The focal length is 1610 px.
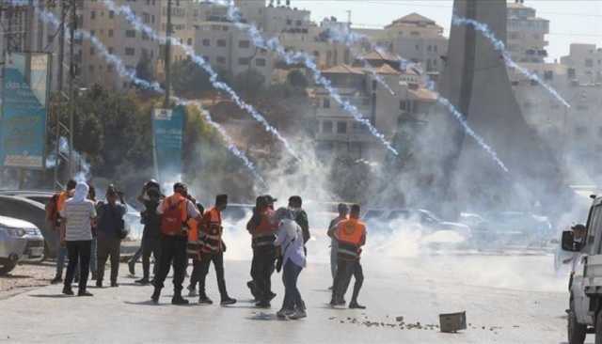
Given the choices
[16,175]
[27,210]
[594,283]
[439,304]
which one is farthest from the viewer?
[16,175]

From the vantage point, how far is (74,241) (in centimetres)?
2306

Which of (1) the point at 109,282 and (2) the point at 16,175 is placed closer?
(1) the point at 109,282

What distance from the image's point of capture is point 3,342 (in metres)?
16.2

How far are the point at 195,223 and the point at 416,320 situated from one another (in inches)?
146

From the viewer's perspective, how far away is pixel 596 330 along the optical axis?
614 inches

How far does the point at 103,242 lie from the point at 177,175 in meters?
33.9

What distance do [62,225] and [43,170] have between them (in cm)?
1603

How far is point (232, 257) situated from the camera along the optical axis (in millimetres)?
44844

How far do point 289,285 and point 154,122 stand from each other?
120ft

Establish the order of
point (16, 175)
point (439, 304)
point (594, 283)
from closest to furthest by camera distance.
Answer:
point (594, 283)
point (439, 304)
point (16, 175)

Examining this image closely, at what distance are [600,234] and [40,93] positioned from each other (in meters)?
25.0

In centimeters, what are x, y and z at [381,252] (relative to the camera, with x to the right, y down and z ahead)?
(264, 264, 5303)

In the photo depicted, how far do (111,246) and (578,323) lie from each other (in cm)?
1037

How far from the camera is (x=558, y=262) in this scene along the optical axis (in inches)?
1310

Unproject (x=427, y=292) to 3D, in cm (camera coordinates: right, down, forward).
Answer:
(228, 218, 2903)

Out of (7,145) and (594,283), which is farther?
(7,145)

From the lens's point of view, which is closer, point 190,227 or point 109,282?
point 190,227

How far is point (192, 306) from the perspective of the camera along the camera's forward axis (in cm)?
2252

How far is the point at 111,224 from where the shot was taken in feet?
84.7

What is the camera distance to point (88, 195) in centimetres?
2581

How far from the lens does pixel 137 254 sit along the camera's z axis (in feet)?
101

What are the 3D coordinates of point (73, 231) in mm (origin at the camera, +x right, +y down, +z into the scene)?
(-3244, 853, 23031)
